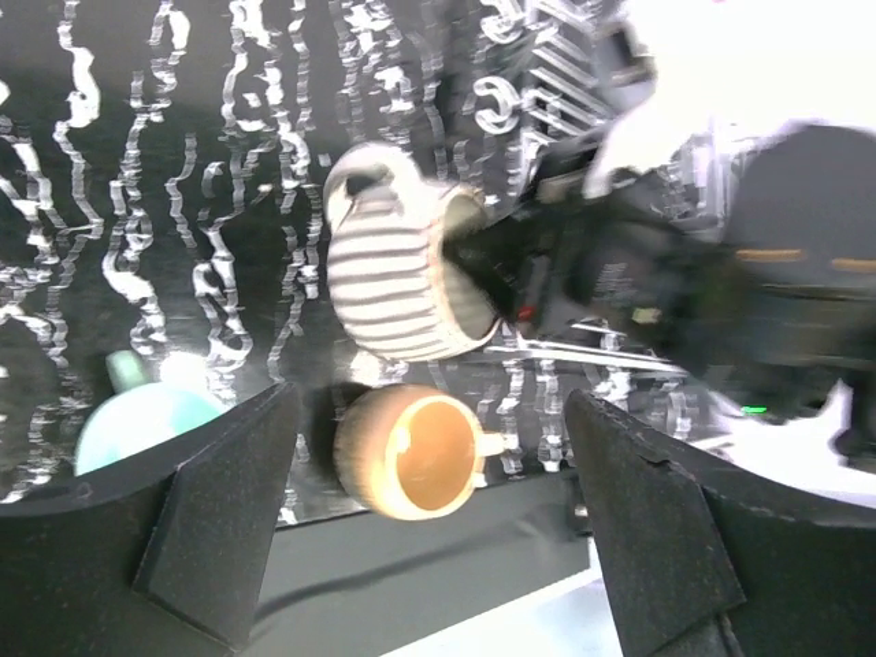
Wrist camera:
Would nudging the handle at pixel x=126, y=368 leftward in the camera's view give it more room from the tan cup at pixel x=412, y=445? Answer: yes
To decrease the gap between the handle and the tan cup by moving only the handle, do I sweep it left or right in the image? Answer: right
